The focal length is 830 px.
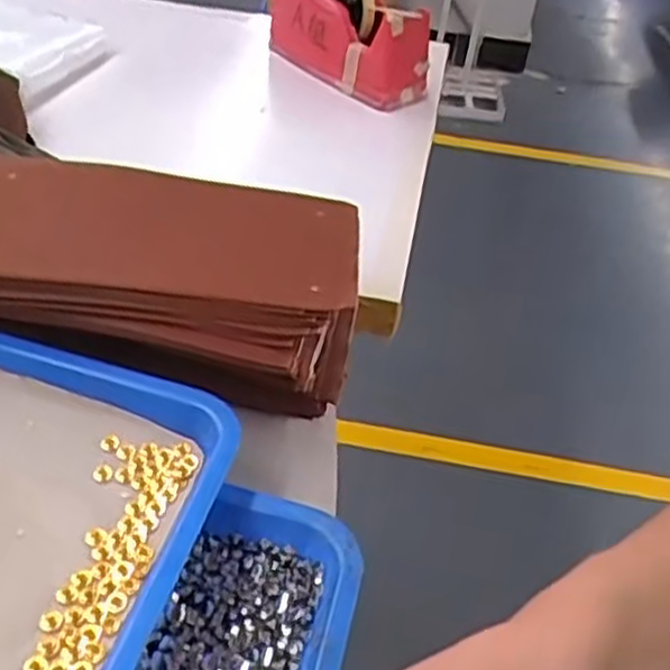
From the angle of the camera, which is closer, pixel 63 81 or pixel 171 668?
pixel 171 668

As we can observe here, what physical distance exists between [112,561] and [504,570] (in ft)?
3.791

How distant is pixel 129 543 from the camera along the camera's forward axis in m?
0.420

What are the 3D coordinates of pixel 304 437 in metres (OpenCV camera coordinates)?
(-0.019, 0.065, 0.532)

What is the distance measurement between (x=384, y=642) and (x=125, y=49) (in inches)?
40.90

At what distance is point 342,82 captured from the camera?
0.865 m

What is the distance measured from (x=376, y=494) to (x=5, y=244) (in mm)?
1030

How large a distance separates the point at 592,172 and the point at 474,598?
117.4cm

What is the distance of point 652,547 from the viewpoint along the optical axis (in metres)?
0.345

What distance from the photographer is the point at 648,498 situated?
1429 mm

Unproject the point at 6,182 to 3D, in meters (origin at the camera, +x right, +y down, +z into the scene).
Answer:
(-0.211, -0.098, 0.527)

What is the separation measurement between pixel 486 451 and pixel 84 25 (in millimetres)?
943

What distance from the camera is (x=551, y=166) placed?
2.208 metres

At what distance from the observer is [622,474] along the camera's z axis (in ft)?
4.726

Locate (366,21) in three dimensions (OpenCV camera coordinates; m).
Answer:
(0.031, -0.315, 0.839)

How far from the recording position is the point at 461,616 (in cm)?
146.6

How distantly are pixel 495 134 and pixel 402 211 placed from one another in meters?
1.423

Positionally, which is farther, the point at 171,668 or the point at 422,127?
the point at 422,127

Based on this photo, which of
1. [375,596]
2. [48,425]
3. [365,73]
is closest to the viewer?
[48,425]

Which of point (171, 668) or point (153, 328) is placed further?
point (153, 328)

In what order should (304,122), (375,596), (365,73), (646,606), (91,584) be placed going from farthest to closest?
(375,596)
(304,122)
(365,73)
(91,584)
(646,606)

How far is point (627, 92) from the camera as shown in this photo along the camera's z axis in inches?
101.80

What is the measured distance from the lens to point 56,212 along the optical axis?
1.678ft
